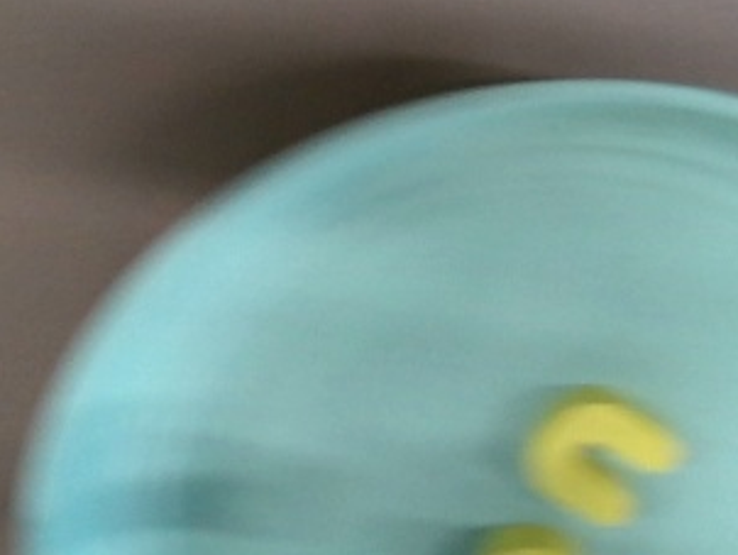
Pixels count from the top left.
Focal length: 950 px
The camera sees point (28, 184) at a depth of 180 mm.
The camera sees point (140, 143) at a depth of 177 mm.
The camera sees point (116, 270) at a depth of 185 mm.
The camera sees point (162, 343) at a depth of 170 mm.
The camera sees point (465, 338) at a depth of 181 mm.
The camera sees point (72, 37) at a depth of 171 mm.
